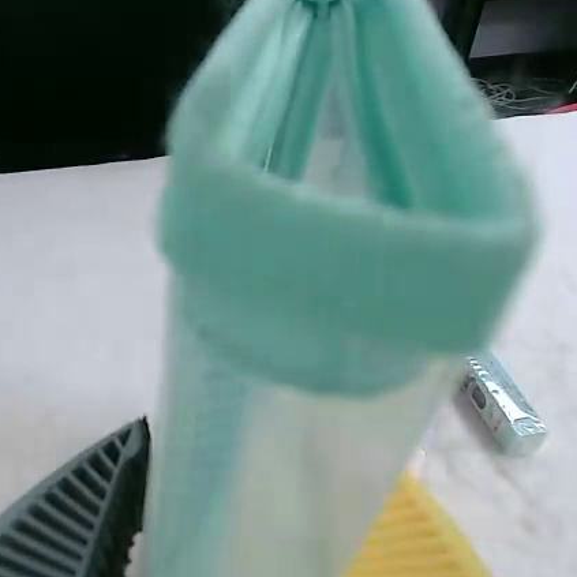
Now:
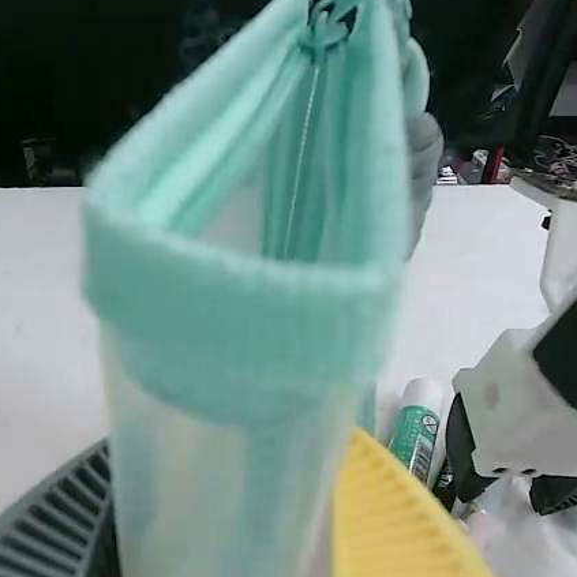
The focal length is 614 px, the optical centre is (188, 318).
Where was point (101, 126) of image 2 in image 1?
[16, 109]
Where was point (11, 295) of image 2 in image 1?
out of view
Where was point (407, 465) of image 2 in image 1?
hidden
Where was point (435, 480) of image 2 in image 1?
hidden
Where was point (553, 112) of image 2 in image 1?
[470, 54]
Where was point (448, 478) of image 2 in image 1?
hidden
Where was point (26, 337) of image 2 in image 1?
out of view
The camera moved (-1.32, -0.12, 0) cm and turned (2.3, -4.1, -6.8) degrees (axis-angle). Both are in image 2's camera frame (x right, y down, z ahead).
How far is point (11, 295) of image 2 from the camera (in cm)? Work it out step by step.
Match in image 1: out of view, so can't triangulate
Estimated depth ≈ 37.8 cm
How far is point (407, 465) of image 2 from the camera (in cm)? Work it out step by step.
Match in image 1: hidden, so can't triangulate
Estimated depth ≈ 26.5 cm
